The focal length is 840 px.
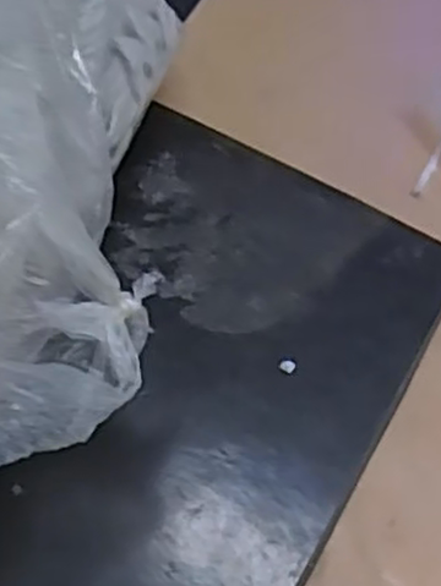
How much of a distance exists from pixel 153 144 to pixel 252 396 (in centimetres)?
13.0

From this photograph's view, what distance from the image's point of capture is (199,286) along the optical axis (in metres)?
0.362

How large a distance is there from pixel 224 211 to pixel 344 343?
0.081 m

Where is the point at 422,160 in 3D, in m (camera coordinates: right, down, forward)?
(0.099, -0.064, 0.418)

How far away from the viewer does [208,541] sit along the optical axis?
0.306 metres

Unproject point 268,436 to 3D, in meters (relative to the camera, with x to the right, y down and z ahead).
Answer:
(0.019, 0.056, 0.327)

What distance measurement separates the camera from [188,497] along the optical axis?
1.030 feet

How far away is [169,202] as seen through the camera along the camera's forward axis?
38.2 centimetres

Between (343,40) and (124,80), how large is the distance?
0.151 meters

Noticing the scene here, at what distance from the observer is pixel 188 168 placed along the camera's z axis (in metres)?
0.390

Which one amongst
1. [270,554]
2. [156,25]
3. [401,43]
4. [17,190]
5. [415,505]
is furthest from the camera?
[401,43]

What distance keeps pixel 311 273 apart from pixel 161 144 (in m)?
0.093

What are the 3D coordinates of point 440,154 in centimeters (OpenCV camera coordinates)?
(10.8, -6.7, 41.9)

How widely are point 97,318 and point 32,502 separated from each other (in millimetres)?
97

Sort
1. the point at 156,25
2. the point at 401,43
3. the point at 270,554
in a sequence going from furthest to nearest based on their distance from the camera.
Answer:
1. the point at 401,43
2. the point at 156,25
3. the point at 270,554

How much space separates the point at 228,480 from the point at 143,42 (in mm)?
181

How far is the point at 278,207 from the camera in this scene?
380 mm

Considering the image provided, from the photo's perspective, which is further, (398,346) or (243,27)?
(243,27)

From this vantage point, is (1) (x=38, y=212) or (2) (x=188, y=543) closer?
(1) (x=38, y=212)

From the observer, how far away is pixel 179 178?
388 millimetres

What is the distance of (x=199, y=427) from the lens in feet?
1.080

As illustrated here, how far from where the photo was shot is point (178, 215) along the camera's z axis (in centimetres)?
37.8

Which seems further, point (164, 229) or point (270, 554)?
point (164, 229)
